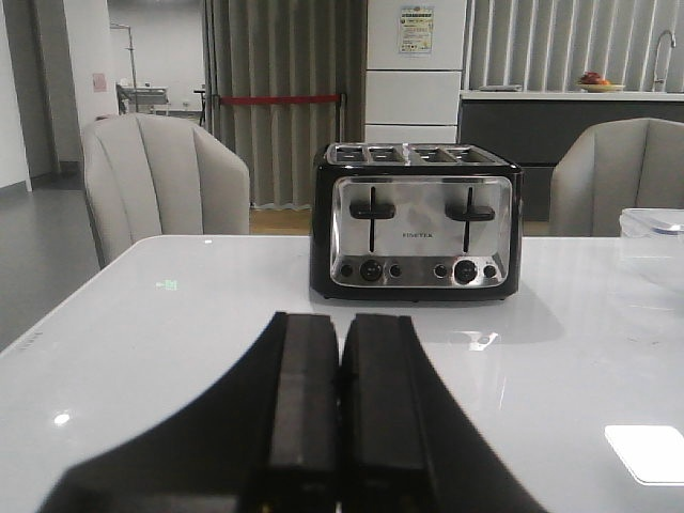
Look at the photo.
**Going by depth from the camera, is point column 470, row 393 the nearer one relative to point column 149, row 190?**
yep

**Has point column 591, row 171 got more than 0.8 m of space between it and the camera?**
yep

**Find the depth of point column 570, row 202. [metres]**
about 1.64 m

**Range to point column 419, row 370? [metres]**
about 0.09 m

**Tell me how far into the scene point column 187, row 229 sits, measured from the camera. [metres]**
about 1.62 m

**Less than 0.041 m between the lens and point column 389, row 459?**
nope

